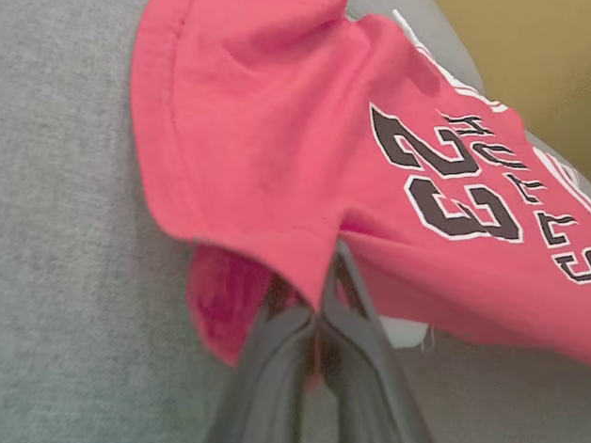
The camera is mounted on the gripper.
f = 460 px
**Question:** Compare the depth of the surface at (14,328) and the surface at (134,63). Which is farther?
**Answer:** the surface at (134,63)

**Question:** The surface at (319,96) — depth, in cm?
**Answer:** 23 centimeters

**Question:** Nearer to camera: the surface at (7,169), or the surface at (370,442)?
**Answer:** the surface at (370,442)

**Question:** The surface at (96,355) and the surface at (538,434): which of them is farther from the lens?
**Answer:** the surface at (538,434)

